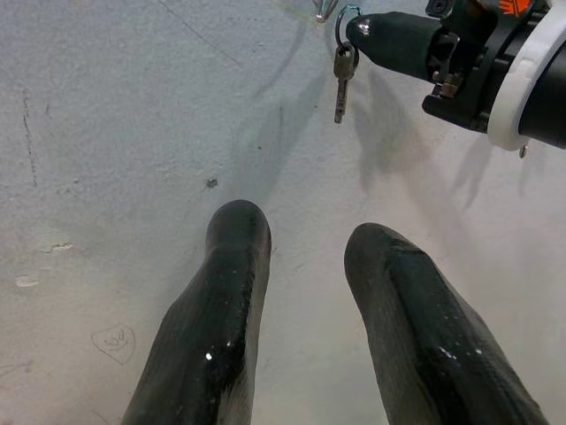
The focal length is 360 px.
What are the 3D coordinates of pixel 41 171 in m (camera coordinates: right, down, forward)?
(-0.150, -0.026, 0.217)

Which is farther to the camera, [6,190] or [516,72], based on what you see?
[6,190]

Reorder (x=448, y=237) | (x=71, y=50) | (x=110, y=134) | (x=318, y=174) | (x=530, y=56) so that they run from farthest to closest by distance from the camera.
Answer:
(x=448, y=237)
(x=318, y=174)
(x=110, y=134)
(x=71, y=50)
(x=530, y=56)

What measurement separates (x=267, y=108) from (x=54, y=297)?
20.2 centimetres

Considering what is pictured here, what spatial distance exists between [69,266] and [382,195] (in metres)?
0.26

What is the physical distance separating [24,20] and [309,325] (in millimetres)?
319

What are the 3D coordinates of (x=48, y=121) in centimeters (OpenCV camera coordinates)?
(-14.0, -5.4, 20.8)

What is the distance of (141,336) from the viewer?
29.1cm

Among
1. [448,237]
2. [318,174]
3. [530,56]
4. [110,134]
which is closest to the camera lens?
[530,56]

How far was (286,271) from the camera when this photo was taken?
0.32m

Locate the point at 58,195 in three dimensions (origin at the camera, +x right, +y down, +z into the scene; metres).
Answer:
(-0.145, -0.012, 0.226)

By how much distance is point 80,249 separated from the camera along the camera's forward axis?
244 mm

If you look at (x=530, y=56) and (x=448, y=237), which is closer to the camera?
(x=530, y=56)

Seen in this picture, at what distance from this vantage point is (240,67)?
0.784ft

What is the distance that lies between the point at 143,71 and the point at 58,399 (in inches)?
10.37

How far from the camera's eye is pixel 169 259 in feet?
0.90

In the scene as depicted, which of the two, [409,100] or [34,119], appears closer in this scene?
[34,119]

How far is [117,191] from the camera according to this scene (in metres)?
0.24

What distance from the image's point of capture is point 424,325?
0.06m

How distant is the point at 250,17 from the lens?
22.9cm

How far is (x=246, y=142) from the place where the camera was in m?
0.26

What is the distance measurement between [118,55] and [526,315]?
598 mm

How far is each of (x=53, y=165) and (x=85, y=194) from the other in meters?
0.03
